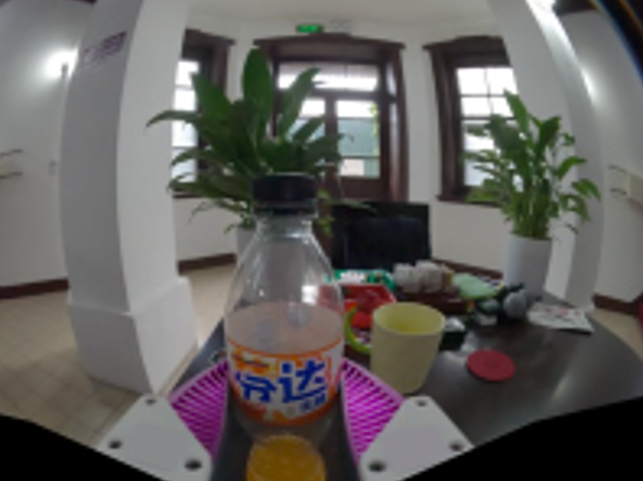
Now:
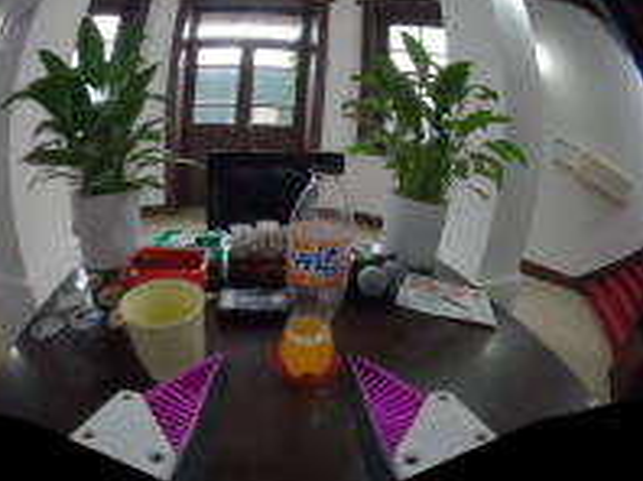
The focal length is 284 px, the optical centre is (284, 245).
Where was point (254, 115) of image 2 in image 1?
[343, 167]
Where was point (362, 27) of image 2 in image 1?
[433, 73]
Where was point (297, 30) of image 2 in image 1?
[373, 80]
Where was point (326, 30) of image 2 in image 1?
[401, 79]
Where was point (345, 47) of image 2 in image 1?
[421, 95]
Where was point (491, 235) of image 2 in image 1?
[572, 268]
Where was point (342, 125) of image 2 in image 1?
[426, 174]
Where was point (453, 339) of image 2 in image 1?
[569, 342]
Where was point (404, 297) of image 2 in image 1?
[533, 318]
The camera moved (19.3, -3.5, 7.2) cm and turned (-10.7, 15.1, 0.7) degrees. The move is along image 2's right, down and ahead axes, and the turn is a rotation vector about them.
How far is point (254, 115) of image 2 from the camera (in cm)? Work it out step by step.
Match in image 1: (343, 167)
Lens distortion: too large to triangulate
Depth by eye ≈ 345.5 cm
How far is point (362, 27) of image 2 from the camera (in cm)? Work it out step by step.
Match in image 1: (433, 73)
Lens distortion: too large to triangulate
Depth by eye ≈ 270.1 cm
